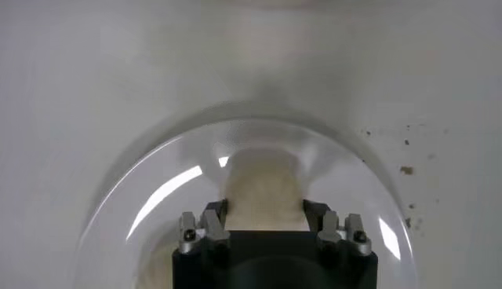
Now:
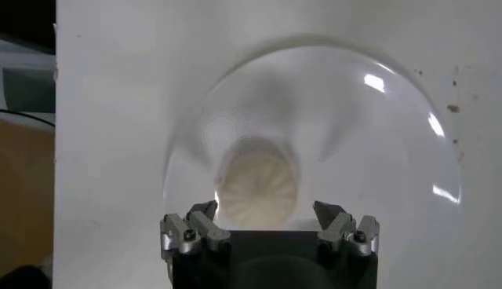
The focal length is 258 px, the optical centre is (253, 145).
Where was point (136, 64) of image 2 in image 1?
[44, 138]
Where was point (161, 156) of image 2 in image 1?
[76, 242]
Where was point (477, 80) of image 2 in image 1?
[430, 139]
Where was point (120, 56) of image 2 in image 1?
[25, 130]
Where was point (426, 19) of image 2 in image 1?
[371, 75]
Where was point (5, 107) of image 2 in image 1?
out of view
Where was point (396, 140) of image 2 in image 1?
[343, 212]
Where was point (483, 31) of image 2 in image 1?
[433, 87]
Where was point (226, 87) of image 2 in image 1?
[141, 166]
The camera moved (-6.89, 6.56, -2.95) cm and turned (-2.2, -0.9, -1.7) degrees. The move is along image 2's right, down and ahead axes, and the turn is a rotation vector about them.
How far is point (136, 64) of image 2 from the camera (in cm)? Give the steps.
In image 1: (44, 138)
Lens distortion: small
Without the rotation = (44, 138) rotated by (2.2, 0.9, 1.7) degrees = (51, 122)
Parallax in x = 51 - 136 = -85 px
Pixels from centre = 51 - 253 = -202 px
Depth = (focal length * move right - pixels from centre * move ahead) / parallax = (258 * (-6.89) - (-202) * (-2.95)) / (-85) = (-1777.62 - 595.9) / (-85) = -2373.52 / (-85) = 27.9 cm
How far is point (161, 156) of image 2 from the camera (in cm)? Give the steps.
In image 1: (76, 242)
Lens distortion: small
Without the rotation = (76, 242) rotated by (2.2, 0.9, 1.7) degrees = (82, 225)
Parallax in x = 82 - 161 = -79 px
Pixels from centre = 82 - 253 = -171 px
Depth = (focal length * move right - pixels from centre * move ahead) / parallax = (258 * (-6.89) - (-171) * (-2.95)) / (-79) = (-1777.62 - 504.45) / (-79) = -2282.07 / (-79) = 28.9 cm
